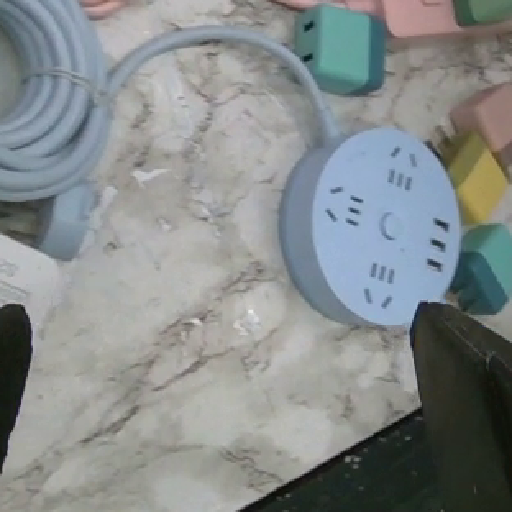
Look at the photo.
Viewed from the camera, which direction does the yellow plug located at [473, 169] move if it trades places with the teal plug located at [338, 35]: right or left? Left
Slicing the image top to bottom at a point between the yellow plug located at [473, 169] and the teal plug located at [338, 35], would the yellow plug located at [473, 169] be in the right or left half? Right
